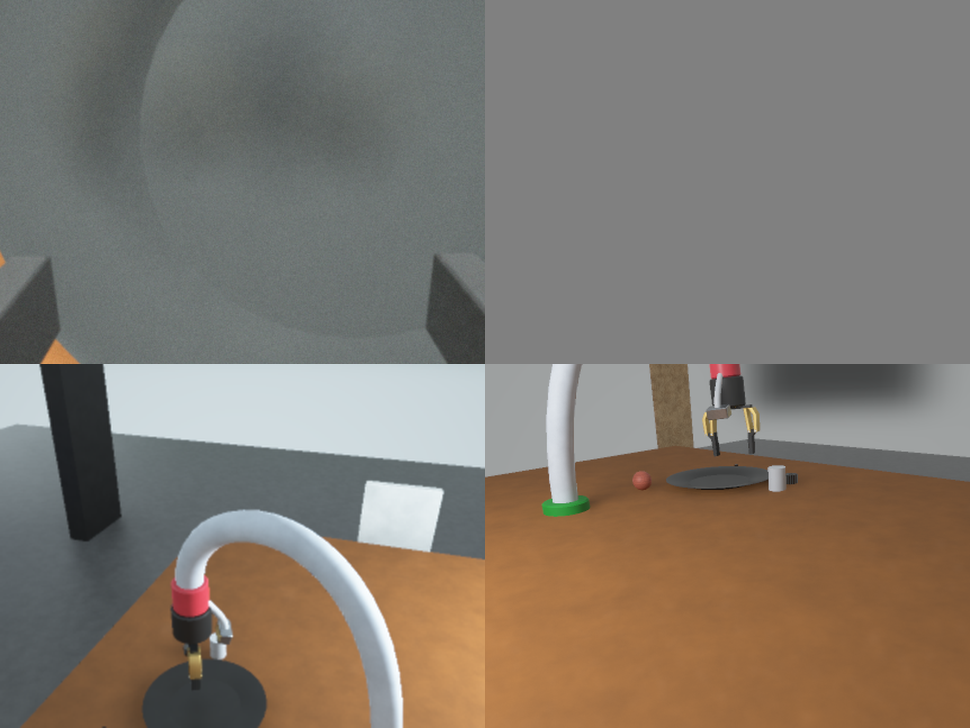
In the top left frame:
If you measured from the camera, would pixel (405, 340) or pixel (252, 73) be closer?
pixel (252, 73)
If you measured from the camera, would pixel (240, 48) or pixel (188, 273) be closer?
pixel (240, 48)
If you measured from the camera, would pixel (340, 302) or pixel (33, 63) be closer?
pixel (33, 63)
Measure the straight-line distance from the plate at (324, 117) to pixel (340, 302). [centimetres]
6.7 centimeters
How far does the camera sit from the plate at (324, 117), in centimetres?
14.5 centimeters
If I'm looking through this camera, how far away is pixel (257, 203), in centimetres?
15.6 centimeters
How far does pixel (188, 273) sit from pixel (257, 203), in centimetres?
3.6 centimeters
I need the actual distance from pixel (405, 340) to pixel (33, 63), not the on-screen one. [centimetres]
15.6 centimeters
